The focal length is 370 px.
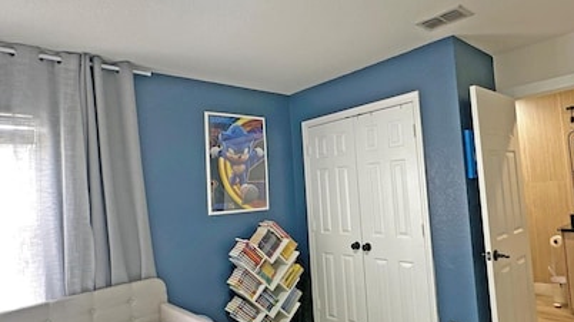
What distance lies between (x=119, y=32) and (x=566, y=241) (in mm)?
4191

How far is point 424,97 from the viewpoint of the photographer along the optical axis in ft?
8.21

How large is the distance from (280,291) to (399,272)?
1.05 meters

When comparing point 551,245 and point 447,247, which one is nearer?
point 447,247

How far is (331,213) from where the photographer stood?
325 centimetres

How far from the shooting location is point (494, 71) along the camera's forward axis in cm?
270

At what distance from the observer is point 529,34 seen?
2300mm

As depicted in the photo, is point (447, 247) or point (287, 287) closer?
point (447, 247)

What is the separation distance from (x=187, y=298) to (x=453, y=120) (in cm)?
240

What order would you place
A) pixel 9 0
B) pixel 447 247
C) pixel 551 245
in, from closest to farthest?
pixel 9 0
pixel 447 247
pixel 551 245

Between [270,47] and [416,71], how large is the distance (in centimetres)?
105

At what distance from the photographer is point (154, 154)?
2.99m

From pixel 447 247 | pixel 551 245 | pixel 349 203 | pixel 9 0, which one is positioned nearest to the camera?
pixel 9 0

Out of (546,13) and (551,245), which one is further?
(551,245)

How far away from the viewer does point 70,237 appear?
2.48m

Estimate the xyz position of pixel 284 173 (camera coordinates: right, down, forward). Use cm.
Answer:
(1, 12, 366)

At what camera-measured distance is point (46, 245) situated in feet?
8.05

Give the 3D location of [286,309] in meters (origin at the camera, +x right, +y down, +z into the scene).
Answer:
(0.02, 1.27, 3.14)

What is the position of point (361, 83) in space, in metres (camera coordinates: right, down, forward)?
(0.64, -0.65, 2.99)

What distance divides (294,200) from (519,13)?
2.47 metres

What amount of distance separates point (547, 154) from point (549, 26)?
2294 millimetres

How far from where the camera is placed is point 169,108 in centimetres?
310

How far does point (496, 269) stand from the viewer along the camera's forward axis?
2.10 metres
